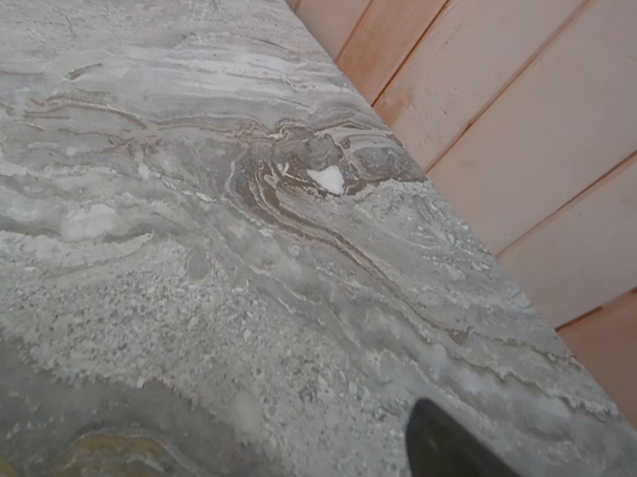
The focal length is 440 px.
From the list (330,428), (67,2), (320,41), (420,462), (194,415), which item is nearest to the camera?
(420,462)

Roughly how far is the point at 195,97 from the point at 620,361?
265 millimetres

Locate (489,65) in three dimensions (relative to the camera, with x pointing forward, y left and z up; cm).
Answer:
(30.1, -10.3, 10.3)

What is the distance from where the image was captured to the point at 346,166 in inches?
10.41

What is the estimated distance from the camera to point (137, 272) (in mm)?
172

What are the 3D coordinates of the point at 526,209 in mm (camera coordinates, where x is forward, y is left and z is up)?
(308, -119, 19)

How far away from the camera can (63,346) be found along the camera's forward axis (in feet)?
0.475

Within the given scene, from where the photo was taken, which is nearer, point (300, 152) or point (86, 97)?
point (86, 97)

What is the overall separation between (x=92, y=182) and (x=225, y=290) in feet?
0.248

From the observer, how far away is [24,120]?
0.181 meters

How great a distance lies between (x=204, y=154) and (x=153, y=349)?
0.328 ft

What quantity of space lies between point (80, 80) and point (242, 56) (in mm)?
112

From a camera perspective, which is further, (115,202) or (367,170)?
(367,170)

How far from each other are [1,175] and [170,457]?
0.127 m

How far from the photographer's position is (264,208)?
22.0 centimetres

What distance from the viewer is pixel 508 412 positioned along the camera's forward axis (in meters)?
0.220

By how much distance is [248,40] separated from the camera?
0.295 m

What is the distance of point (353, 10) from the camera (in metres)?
0.361

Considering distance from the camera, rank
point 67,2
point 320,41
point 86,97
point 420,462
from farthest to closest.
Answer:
point 320,41 > point 67,2 > point 86,97 > point 420,462

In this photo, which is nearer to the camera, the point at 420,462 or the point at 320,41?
the point at 420,462

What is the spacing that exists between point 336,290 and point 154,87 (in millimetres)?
143

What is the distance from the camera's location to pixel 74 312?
0.152 meters

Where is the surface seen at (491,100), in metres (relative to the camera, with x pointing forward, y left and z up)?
(0.306, -0.104, 0.083)
